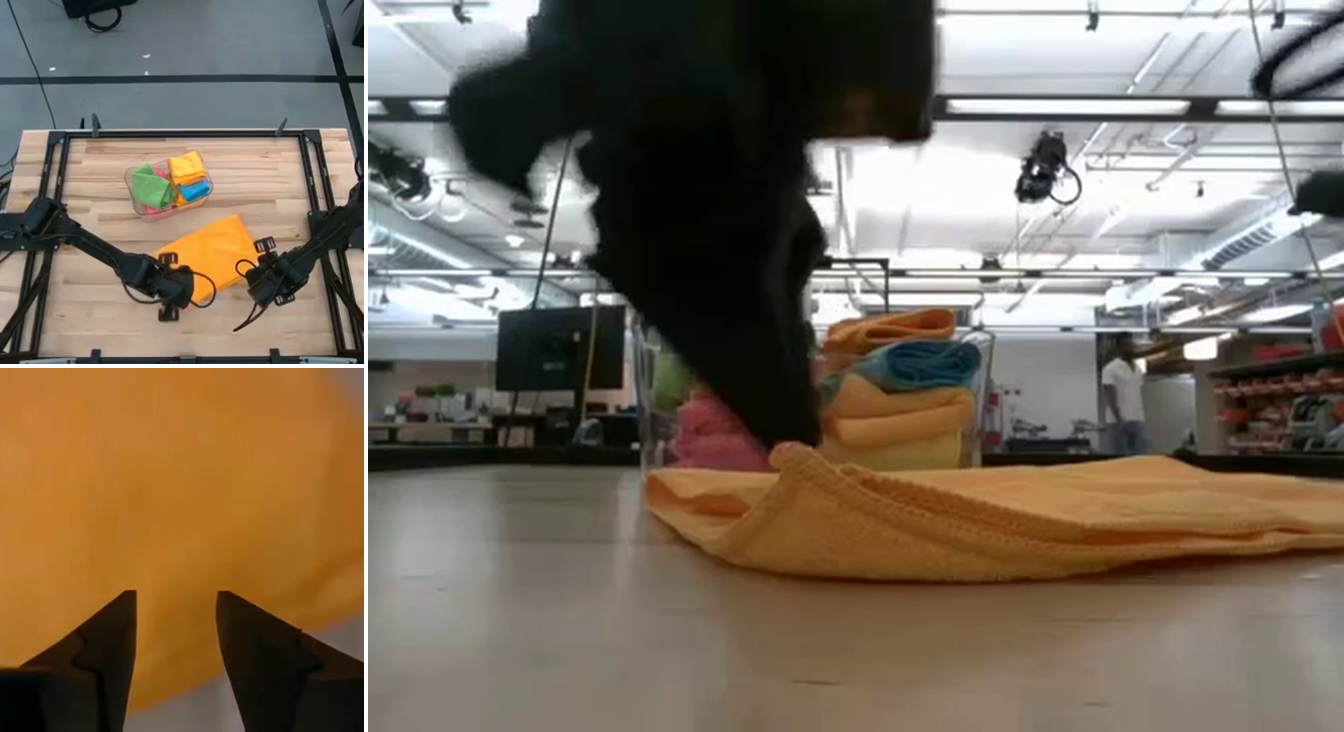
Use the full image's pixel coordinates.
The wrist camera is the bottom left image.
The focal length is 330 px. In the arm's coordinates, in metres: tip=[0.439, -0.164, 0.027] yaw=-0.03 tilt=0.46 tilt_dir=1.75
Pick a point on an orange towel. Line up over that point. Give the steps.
Orange towel: pixel (131, 501)
Spot straight below the gripper: (184, 607)
Gap right in the image ≈ -0.020 m
Gap up in the image ≈ 0.042 m
Image right, in the arm's axes = (cos(yaw), sin(yaw)) = (cos(-0.03), sin(-0.03)) = (1.000, -0.030)
Image up, in the arm's axes = (-sin(yaw), cos(yaw)) = (0.030, 1.000)
Move = gap right * image right + gap up * image up = -0.020 * (1.000, -0.030) + 0.042 * (0.030, 1.000) = (-0.019, 0.043) m
New position = tip + move = (0.439, -0.164) + (-0.019, 0.043) = (0.420, -0.121) m
Distance to move = sqrt((-0.019)^2 + 0.043^2) = 0.047 m
Lined up to begin with (within 0.02 m)? 0.047 >= 0.02, so no
